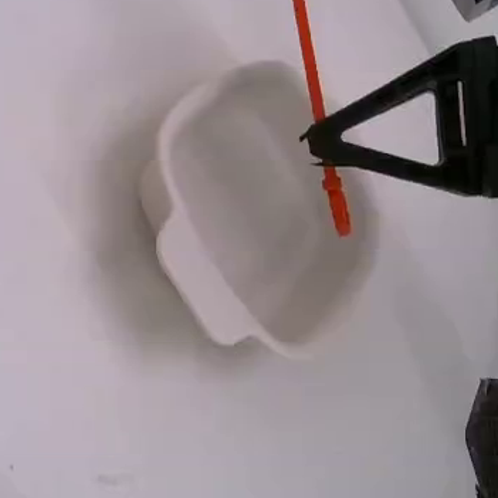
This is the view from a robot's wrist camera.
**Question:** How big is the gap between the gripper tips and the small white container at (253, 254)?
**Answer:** about 24.2 cm

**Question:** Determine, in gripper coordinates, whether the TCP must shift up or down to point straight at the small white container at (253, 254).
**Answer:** down

